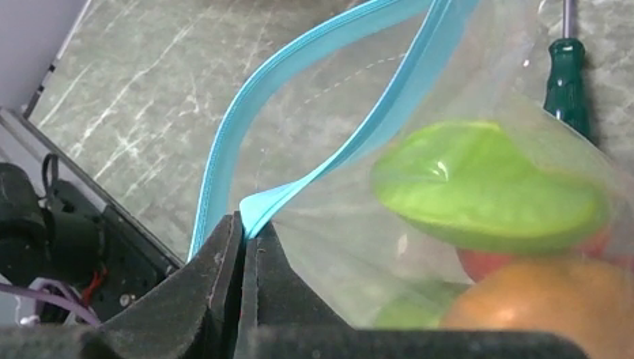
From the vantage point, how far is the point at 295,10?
1.665 ft

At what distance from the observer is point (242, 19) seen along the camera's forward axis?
539 millimetres

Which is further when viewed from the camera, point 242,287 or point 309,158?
point 309,158

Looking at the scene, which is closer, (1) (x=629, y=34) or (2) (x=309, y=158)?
(1) (x=629, y=34)

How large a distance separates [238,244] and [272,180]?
1.159 ft

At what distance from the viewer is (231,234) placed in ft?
0.412

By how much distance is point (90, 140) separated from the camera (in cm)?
61.5

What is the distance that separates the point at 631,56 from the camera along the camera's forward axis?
1.181 ft

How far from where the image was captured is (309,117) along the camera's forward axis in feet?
1.543

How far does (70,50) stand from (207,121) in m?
0.272

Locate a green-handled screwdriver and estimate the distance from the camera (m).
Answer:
(568, 76), 0.358 m

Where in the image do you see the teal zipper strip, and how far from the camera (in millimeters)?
(317, 42), 233 millimeters

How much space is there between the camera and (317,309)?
0.288ft

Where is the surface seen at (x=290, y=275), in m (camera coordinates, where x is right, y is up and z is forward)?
(-0.005, -0.016, 0.103)

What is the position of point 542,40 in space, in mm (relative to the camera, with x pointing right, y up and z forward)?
(145, 90, 390)

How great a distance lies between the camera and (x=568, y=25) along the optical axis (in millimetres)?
375

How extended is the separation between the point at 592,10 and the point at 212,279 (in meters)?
0.359

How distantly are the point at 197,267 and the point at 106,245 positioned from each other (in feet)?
1.541

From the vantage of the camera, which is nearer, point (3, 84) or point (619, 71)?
point (619, 71)
